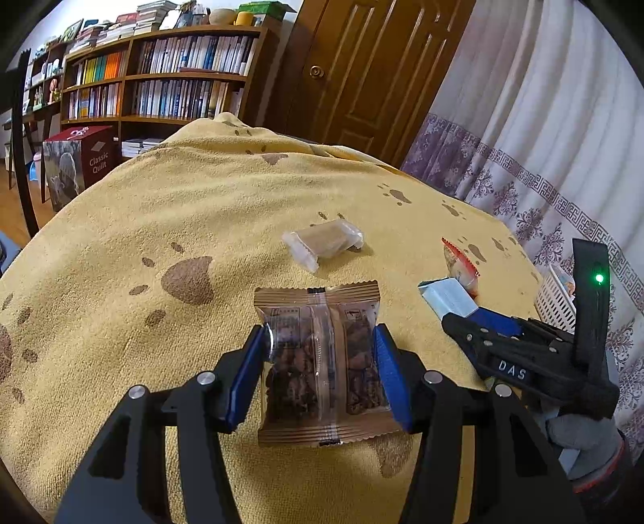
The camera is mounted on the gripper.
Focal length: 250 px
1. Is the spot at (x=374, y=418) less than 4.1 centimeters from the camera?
No.
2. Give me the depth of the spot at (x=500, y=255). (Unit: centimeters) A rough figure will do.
39 centimeters.
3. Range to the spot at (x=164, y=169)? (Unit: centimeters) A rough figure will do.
22 centimeters.
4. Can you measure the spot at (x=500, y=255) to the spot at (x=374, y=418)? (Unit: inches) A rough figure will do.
18 inches.
